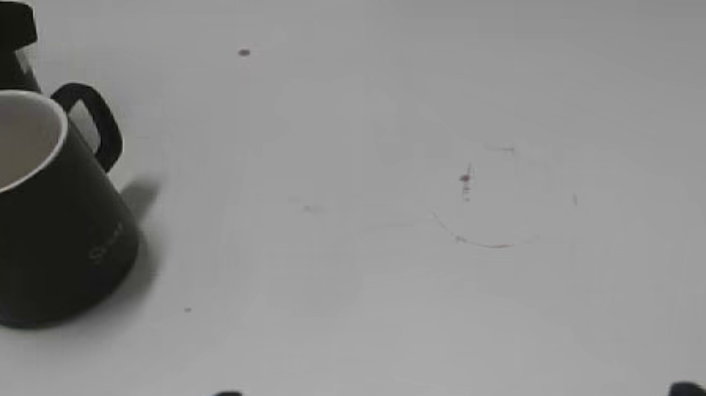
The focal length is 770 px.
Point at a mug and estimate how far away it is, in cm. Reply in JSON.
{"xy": [40, 209], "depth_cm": 35.0}
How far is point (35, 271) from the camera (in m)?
0.369
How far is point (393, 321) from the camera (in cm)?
40.3
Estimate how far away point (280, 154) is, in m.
0.485
